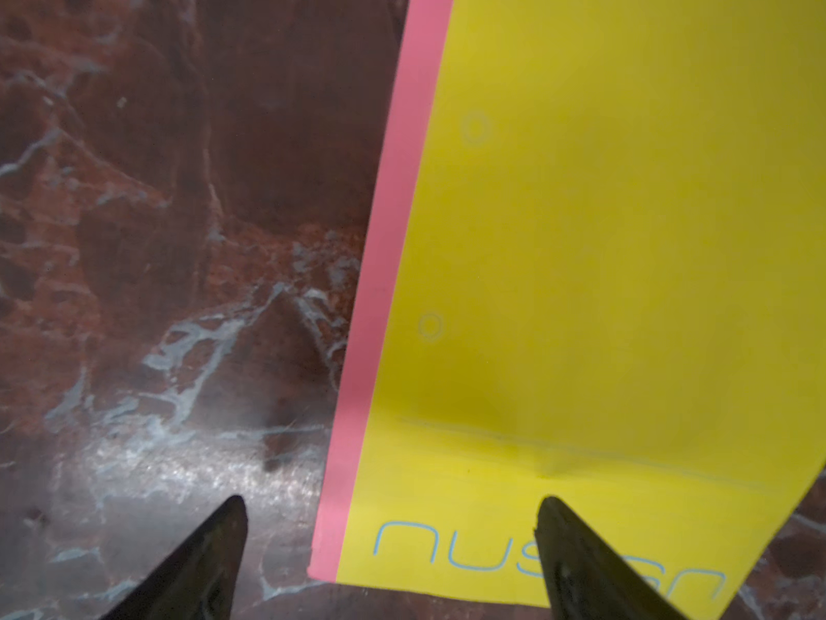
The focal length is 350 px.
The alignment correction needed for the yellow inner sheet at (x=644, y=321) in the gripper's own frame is 0.074 m to the right and 0.039 m up.
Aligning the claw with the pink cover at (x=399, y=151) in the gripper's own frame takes 0.001 m to the right and 0.082 m up.
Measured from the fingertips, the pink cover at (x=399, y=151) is 0.089 m away.
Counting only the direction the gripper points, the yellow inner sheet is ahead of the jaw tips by 0.029 m.
